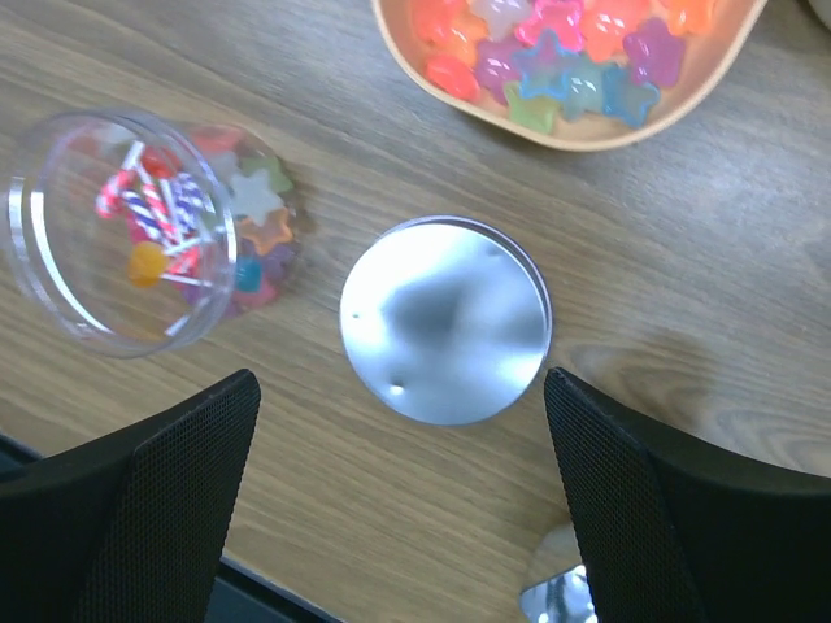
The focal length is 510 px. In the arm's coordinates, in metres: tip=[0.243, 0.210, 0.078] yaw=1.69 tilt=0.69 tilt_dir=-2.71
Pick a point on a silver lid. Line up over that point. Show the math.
Silver lid: at (448, 317)
Where the gripper would land: (437, 333)
Error right in the picture ≈ 0.004 m
Error up in the picture ≈ 0.008 m
Picture right, in the arm's axes = (cos(yaw), sin(yaw)) = (cos(1.69), sin(1.69)) = (-0.119, 0.993)
Picture up, in the arm's axes = (-sin(yaw), cos(yaw)) = (-0.993, -0.119)
Move = error right * picture right + error up * picture up = 0.004 * (-0.119, 0.993) + 0.008 * (-0.993, -0.119) = (-0.008, 0.003) m
Goal = tip + move = (0.243, 0.210) + (-0.008, 0.003) = (0.235, 0.213) m
Distance to move = sqrt((-0.008)^2 + 0.003^2) = 0.009 m
Lined up to begin with (within 0.02 m)? 0.009 < 0.02, so yes
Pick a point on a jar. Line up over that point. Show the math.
Jar: at (148, 232)
Where the gripper would land: (437, 333)
Error right in the picture ≈ -0.112 m
Error up in the picture ≈ 0.041 m
Picture right, in the arm's axes = (cos(yaw), sin(yaw)) = (cos(1.69), sin(1.69)) = (-0.119, 0.993)
Picture up, in the arm's axes = (-sin(yaw), cos(yaw)) = (-0.993, -0.119)
Move = error right * picture right + error up * picture up = -0.112 * (-0.119, 0.993) + 0.041 * (-0.993, -0.119) = (-0.027, -0.116) m
Goal = tip + move = (0.243, 0.210) + (-0.027, -0.116) = (0.216, 0.094) m
Distance to move = sqrt((-0.027)^2 + (-0.116)^2) = 0.119 m
Lined up to begin with (within 0.02 m)? 0.119 >= 0.02, so no
